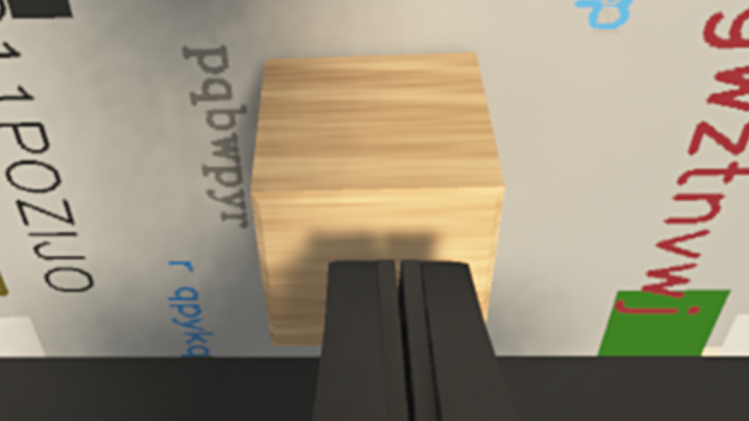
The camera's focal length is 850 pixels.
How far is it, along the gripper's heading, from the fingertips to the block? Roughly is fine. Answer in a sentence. Along the gripper's pointing direction, the block lies ahead of the fingertips by 15 mm.
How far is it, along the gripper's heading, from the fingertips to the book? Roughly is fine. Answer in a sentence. Along the gripper's pointing direction, the book lies ahead of the fingertips by 46 mm.
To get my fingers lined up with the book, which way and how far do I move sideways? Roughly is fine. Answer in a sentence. The side offset from the fingertips to the book works out to 40 mm to the left.
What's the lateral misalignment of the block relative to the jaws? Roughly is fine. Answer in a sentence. Measured left/right from the fingertips, the block sits 3 mm to the left.
